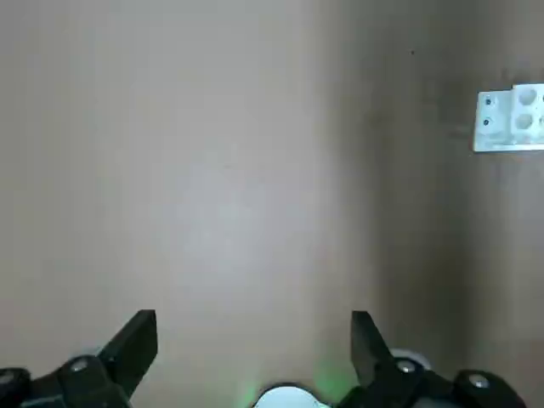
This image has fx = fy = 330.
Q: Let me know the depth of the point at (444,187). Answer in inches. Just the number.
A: 23.5
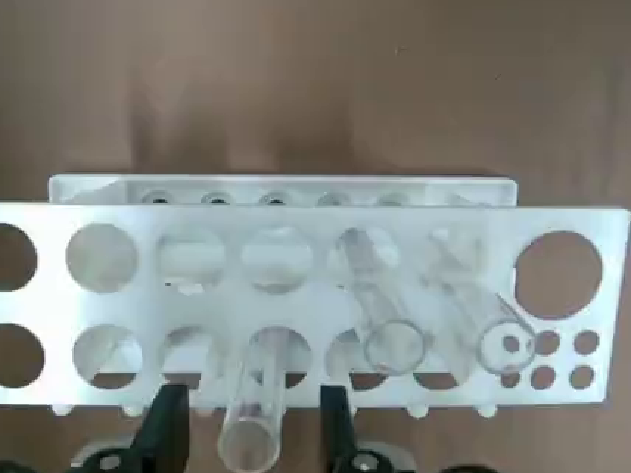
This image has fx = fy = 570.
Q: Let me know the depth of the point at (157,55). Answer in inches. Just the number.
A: 10.2
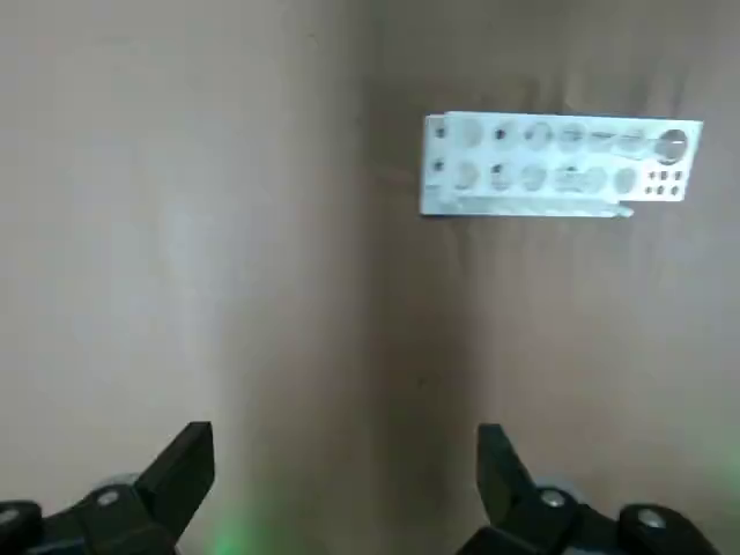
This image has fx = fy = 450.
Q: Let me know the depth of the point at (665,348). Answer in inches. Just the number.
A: 22.2
